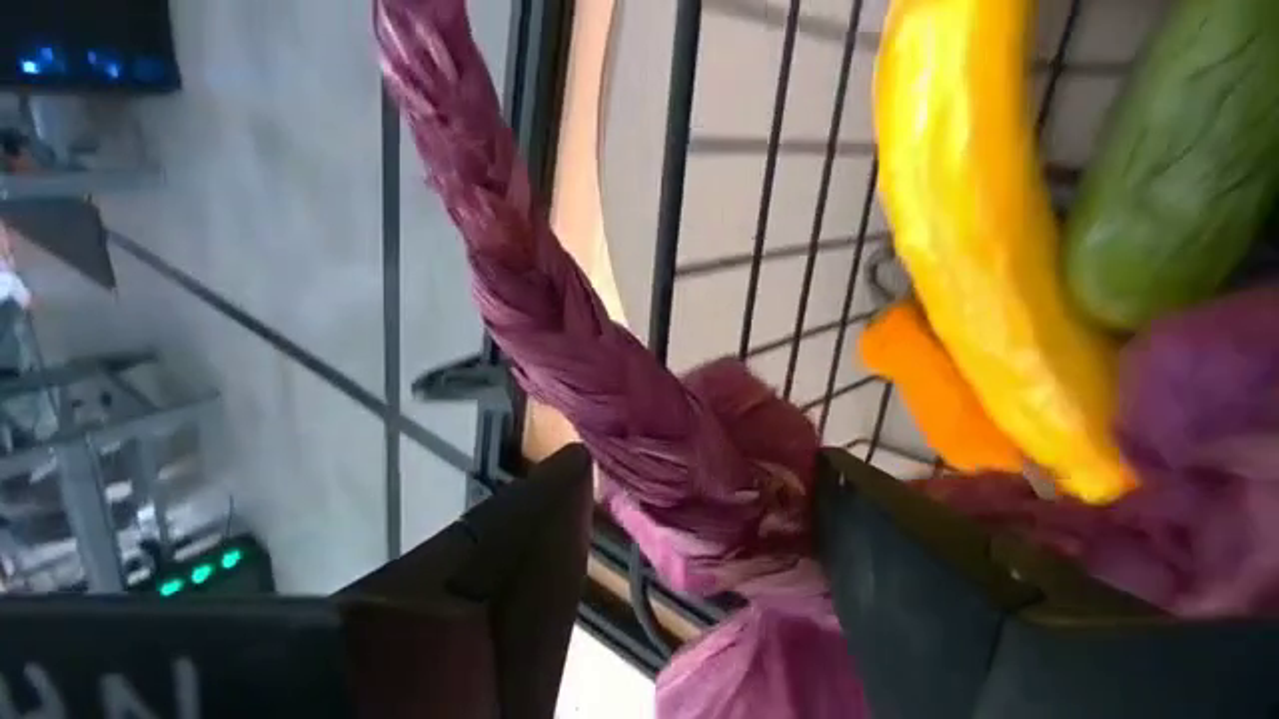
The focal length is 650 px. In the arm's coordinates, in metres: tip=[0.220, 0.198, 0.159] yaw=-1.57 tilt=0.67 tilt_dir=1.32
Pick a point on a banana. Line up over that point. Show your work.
Banana: pixel (980, 262)
Where the gripper would land: (718, 472)
Gap right in the picture ~ 0.018 m
Gap up in the picture ~ 0.034 m
Picture right, in the arm's axes = (cos(yaw), sin(yaw)) = (cos(-1.57), sin(-1.57)) = (0.001, -1.000)
Picture up, in the arm's axes = (-sin(yaw), cos(yaw)) = (1.000, 0.001)
Move = gap right * picture right + gap up * picture up = 0.018 * (0.001, -1.000) + 0.034 * (1.000, 0.001) = (0.034, -0.018) m
Goal = tip + move = (0.220, 0.198) + (0.034, -0.018) = (0.254, 0.180) m
Distance to move = sqrt(0.034**2 + (-0.018)**2) = 0.038 m
Lined up to begin with (within 0.02 m)? 0.038 >= 0.02, so no
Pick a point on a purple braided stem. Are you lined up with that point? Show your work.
Purple braided stem: pixel (700, 470)
Where the gripper would land: (718, 472)
Gap right in the picture ~ -0.002 m
Gap up in the picture ~ 0.001 m
Picture right, in the arm's axes = (cos(yaw), sin(yaw)) = (cos(-1.57), sin(-1.57)) = (0.001, -1.000)
Picture up, in the arm's axes = (-sin(yaw), cos(yaw)) = (1.000, 0.001)
Move = gap right * picture right + gap up * picture up = -0.002 * (0.001, -1.000) + 0.001 * (1.000, 0.001) = (0.001, 0.002) m
Goal = tip + move = (0.220, 0.198) + (0.001, 0.002) = (0.221, 0.200) m
Distance to move = sqrt(0.001**2 + 0.002**2) = 0.002 m
Lined up (within 0.02 m)? 0.002 < 0.02, so yes
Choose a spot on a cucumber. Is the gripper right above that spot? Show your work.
Cucumber: pixel (1180, 160)
Where the gripper would land: (718, 472)
Gap right in the picture ~ 0.060 m
Gap up in the picture ~ 0.058 m
Picture right, in the arm's axes = (cos(yaw), sin(yaw)) = (cos(-1.57), sin(-1.57)) = (0.001, -1.000)
Picture up, in the arm's axes = (-sin(yaw), cos(yaw)) = (1.000, 0.001)
Move = gap right * picture right + gap up * picture up = 0.060 * (0.001, -1.000) + 0.058 * (1.000, 0.001) = (0.058, -0.060) m
Goal = tip + move = (0.220, 0.198) + (0.058, -0.060) = (0.278, 0.138) m
Distance to move = sqrt(0.058**2 + (-0.060)**2) = 0.083 m
Lined up (within 0.02 m)? 0.083 >= 0.02, so no
